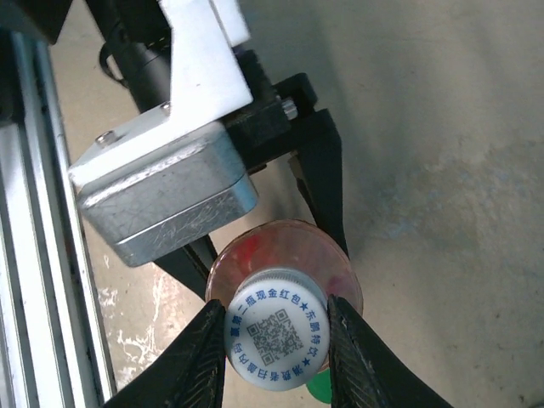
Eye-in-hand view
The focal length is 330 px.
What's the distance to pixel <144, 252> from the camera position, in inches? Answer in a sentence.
Along the camera's viewing axis, pixel <144, 252> is 3.5in out.

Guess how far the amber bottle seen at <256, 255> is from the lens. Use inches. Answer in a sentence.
The distance from the camera to the amber bottle seen at <256, 255> is 5.3in.

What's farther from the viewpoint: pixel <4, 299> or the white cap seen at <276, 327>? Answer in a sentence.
Out of pixel <4, 299> and the white cap seen at <276, 327>, the one further from the camera is pixel <4, 299>.

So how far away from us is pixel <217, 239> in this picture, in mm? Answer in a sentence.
Relative to the camera, pixel <217, 239> sits at a depth of 281mm.

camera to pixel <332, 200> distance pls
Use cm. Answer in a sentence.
The distance from the camera to pixel <332, 200> is 15.5cm.

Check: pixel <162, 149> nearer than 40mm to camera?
no

